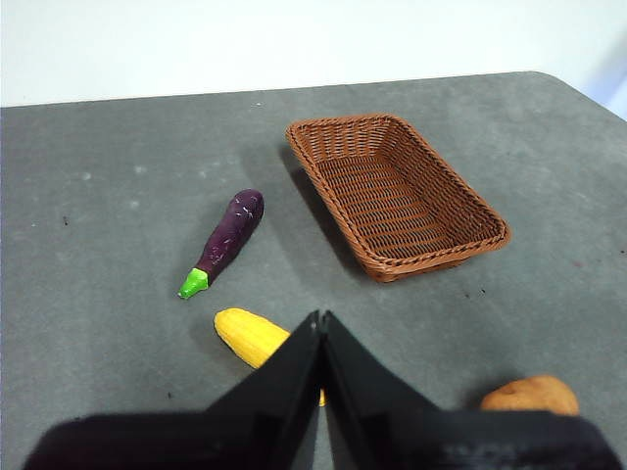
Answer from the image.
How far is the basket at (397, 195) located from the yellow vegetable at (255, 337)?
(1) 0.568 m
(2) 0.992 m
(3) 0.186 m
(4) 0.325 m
4

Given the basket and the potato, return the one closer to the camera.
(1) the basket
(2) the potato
2

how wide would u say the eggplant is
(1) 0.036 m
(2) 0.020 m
1

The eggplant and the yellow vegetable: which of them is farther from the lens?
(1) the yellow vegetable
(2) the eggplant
2

